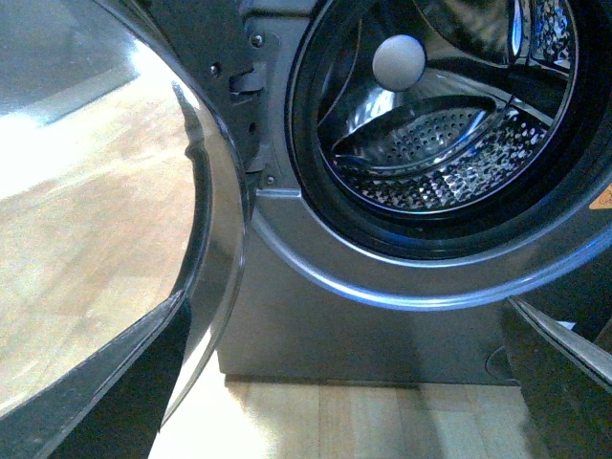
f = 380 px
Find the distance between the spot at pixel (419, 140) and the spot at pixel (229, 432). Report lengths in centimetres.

67.9 cm

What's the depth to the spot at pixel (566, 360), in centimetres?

7.6 cm

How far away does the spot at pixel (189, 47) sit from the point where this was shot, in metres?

0.271 m

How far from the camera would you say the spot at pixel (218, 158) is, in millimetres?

249 mm

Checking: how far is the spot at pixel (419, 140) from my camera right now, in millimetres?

833 mm

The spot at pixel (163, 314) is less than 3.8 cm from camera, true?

no

